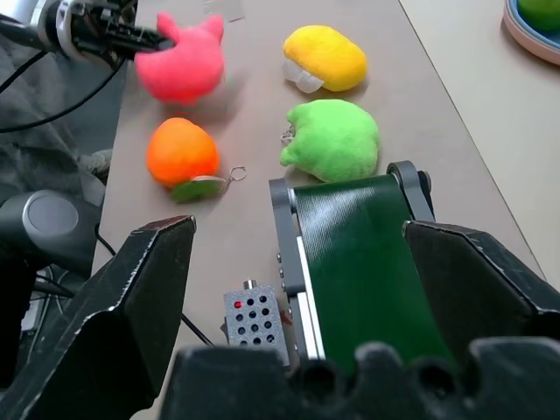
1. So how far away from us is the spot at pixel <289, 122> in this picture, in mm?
390mm
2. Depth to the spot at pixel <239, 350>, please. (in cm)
5.2cm
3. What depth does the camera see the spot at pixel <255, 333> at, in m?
0.249m
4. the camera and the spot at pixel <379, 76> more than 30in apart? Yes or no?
no
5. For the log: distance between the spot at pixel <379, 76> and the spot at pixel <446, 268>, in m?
0.392m
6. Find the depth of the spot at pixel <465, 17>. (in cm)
47.5cm
